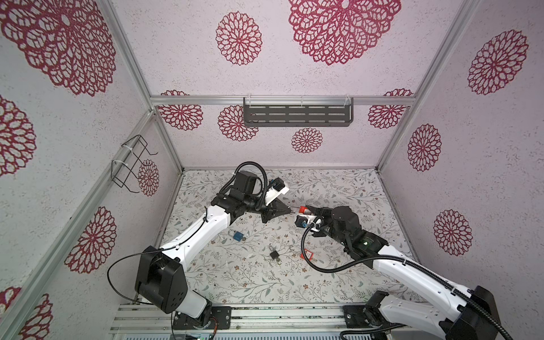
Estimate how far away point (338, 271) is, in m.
0.561
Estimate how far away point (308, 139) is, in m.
1.141
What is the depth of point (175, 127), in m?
1.057
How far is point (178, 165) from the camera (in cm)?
122.6
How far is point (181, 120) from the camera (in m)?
1.035
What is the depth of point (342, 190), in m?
1.143
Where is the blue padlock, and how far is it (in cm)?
(238, 236), 95.7 cm
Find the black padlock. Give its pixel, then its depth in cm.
(274, 254), 90.7 cm
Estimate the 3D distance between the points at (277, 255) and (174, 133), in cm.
79.8
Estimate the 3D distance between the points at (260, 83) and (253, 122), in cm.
19.4
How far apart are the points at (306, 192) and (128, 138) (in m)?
0.832
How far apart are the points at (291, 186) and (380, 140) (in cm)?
54.2
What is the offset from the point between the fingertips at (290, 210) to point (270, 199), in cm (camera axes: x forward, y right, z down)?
-6.7, -7.0, -4.2
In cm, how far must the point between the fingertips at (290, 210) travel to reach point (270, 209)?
10.9
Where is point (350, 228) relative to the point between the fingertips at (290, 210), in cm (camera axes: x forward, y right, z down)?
-17.7, 14.6, 2.8
